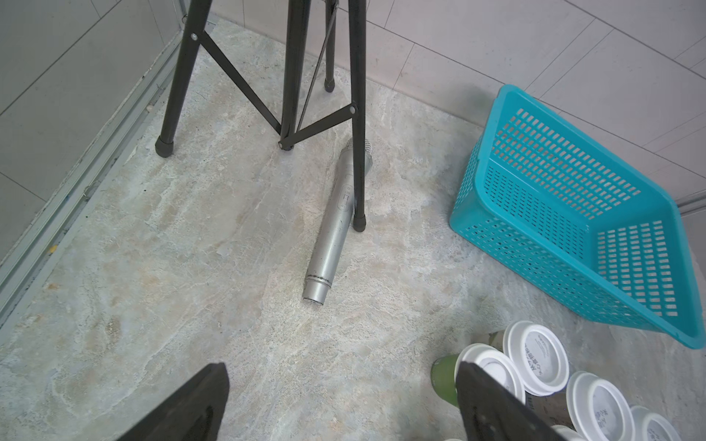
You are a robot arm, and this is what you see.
what move, relative to the hand itself, reaches the black tripod leg near (192, 49)
Use meters.
Answer: left 0.134; up 0.122; forward 0.201
Quick one: lateral offset from the jaws to the silver microphone? Use meters.
Answer: left 0.006
How far is it, along the gripper's heading, from the fingertips to the silver microphone? Use meters. Number only.
Answer: 0.230
